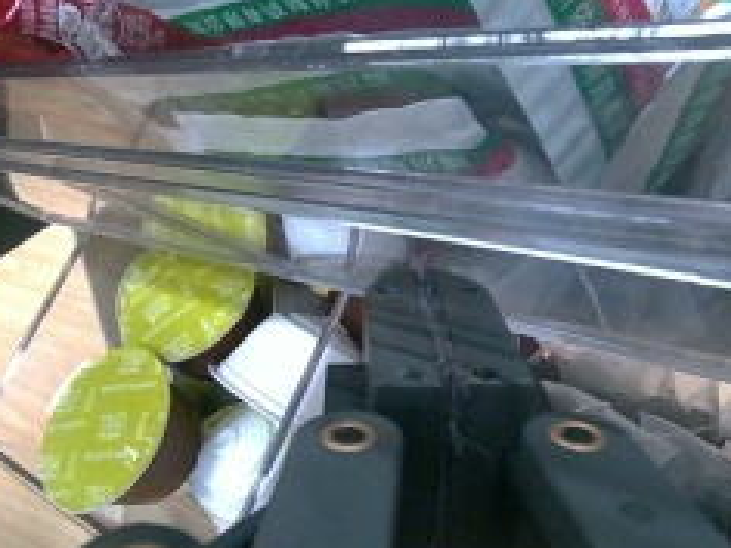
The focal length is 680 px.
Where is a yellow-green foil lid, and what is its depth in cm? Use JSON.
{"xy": [106, 422], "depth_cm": 20.7}
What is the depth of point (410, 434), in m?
0.080
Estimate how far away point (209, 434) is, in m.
0.217
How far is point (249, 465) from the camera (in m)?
0.205
